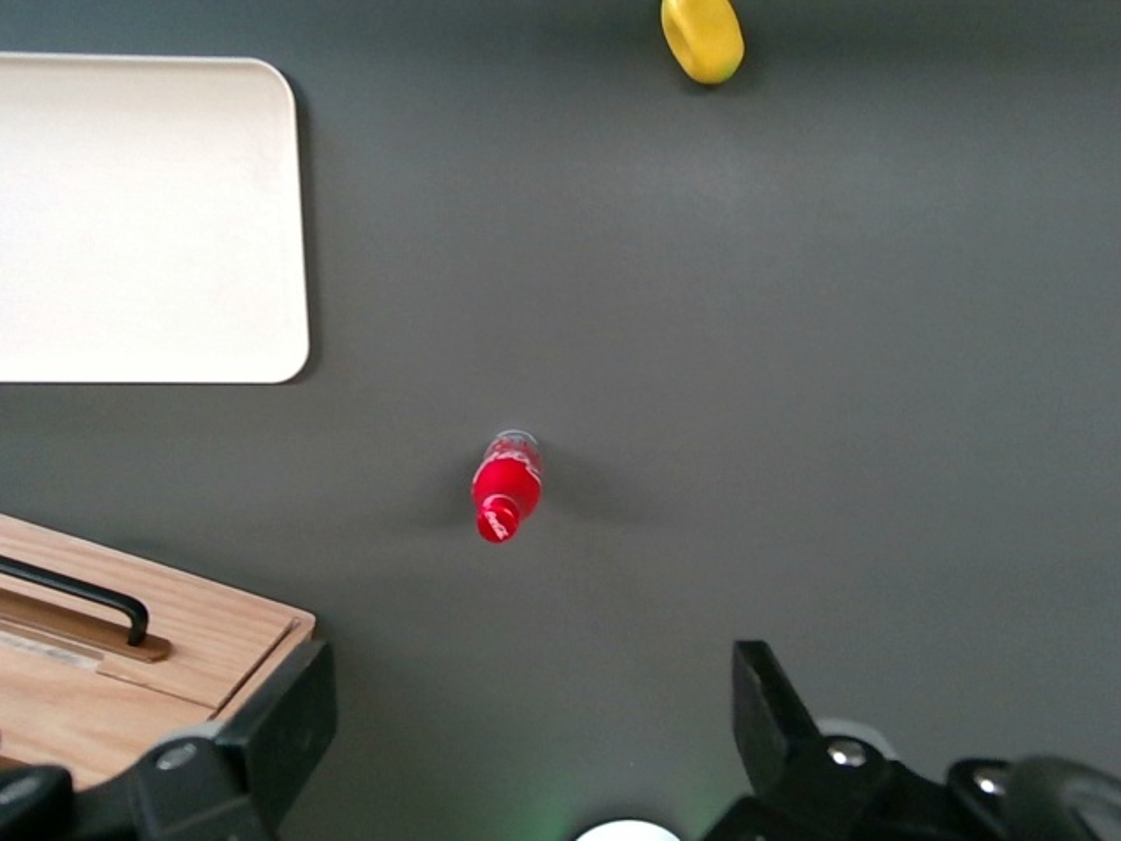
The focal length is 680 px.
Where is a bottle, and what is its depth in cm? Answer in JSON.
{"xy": [508, 477], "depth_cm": 49.0}
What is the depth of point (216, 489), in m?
0.610
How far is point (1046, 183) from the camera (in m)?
0.592
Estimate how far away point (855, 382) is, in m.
0.618
